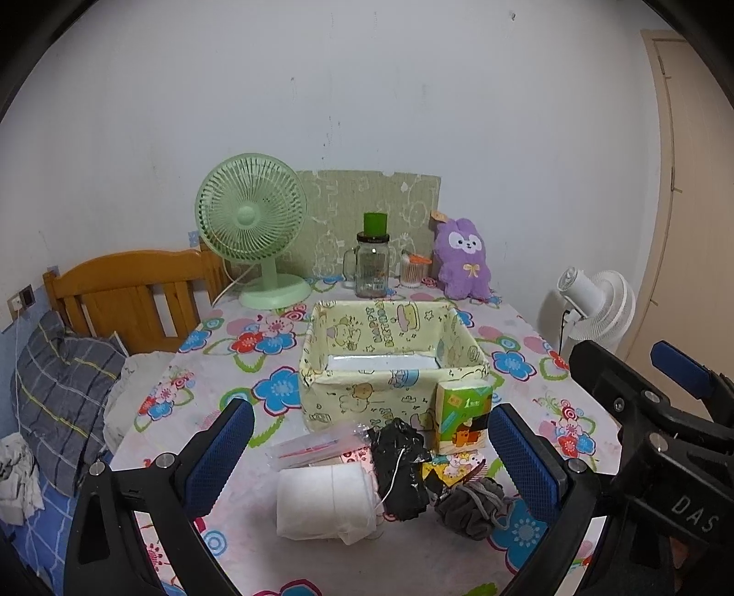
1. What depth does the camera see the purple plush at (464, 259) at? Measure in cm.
About 63.2 cm.
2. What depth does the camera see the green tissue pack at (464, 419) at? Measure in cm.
About 24.7 cm.
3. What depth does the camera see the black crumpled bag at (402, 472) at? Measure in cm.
About 22.2 cm.
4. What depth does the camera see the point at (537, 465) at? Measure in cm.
About 6.6 cm.
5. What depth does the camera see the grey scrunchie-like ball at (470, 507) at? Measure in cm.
About 19.5 cm.
